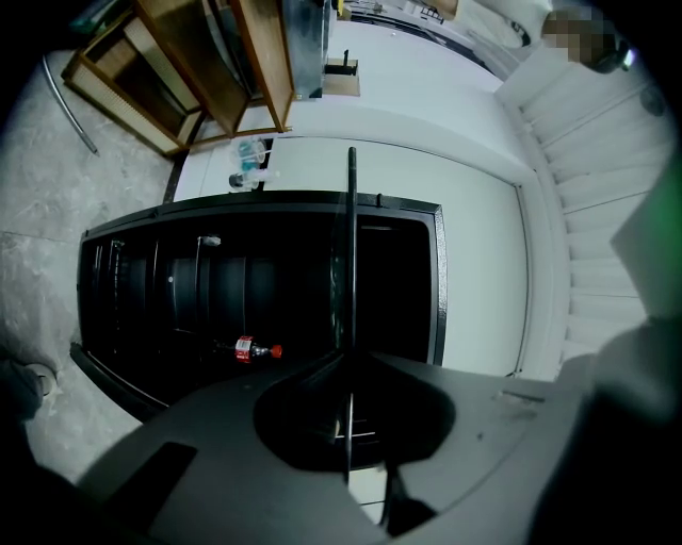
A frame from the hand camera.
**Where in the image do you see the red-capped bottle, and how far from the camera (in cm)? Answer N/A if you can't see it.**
(253, 348), 30.3 centimetres

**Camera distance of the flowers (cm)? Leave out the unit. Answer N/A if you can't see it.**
N/A

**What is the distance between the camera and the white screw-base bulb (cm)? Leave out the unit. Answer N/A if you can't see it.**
N/A

